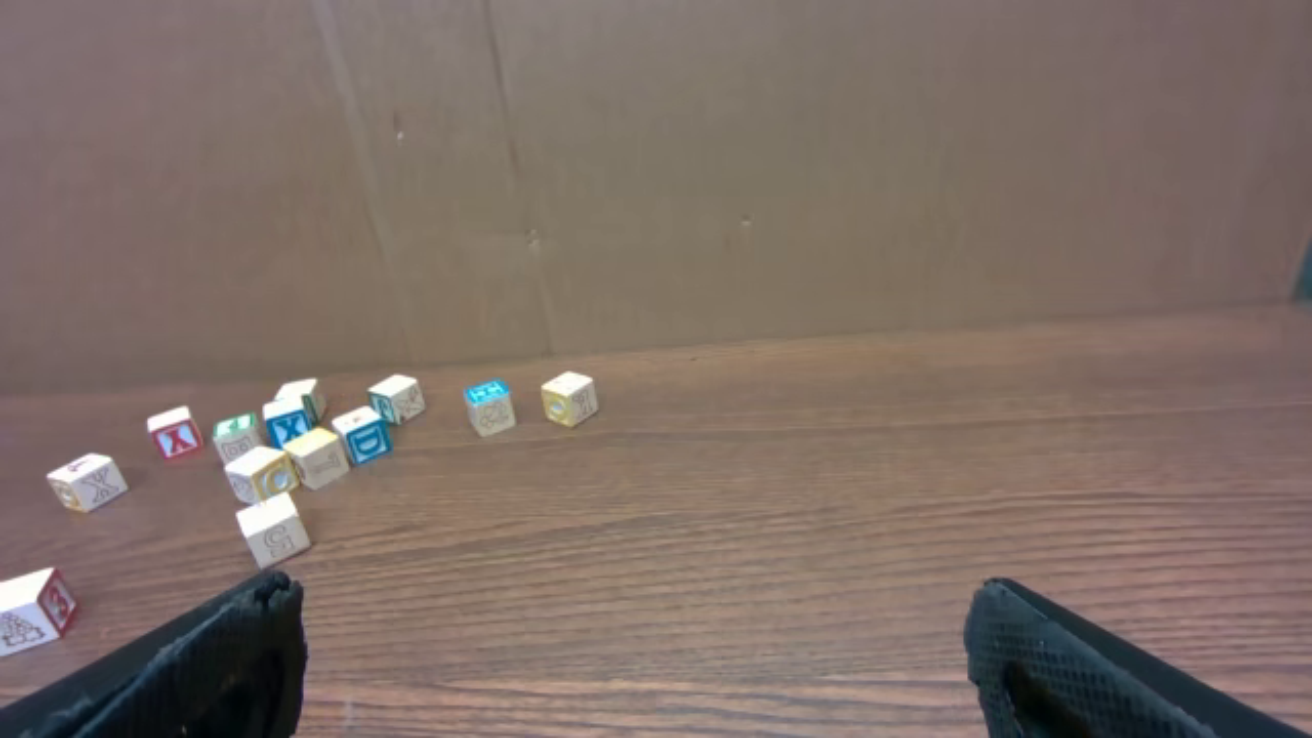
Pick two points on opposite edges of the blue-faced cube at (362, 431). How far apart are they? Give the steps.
Physical size ≈ 3.9 cm
Opposite edges: (353, 412), (376, 458)
Size in pixels = √((376 - 353)² + (458 - 412)²) = 51 px
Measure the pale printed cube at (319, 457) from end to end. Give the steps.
Physical size ≈ 3.7 cm
Opposite edges: (308, 434), (331, 480)
Size in pixels = √((331 - 308)² + (480 - 434)²) = 51 px
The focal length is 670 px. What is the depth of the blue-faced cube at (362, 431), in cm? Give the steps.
Distance from the camera = focal length × physical size / size in pixels = 670 × 3.9 / 51 = 51.2 cm
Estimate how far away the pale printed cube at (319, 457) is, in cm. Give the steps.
Distance from the camera = focal length × physical size / size in pixels = 670 × 3.7 / 51 = 48.6 cm
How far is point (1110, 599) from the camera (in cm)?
30.9
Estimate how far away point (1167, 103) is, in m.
0.510
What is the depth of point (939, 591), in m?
0.327
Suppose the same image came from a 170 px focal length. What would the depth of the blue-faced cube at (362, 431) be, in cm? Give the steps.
Distance from the camera = focal length × physical size / size in pixels = 170 × 3.9 / 51 = 13.0 cm
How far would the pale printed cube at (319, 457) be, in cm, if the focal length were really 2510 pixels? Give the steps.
Distance from the camera = focal length × physical size / size in pixels = 2510 × 3.7 / 51 = 182.1 cm
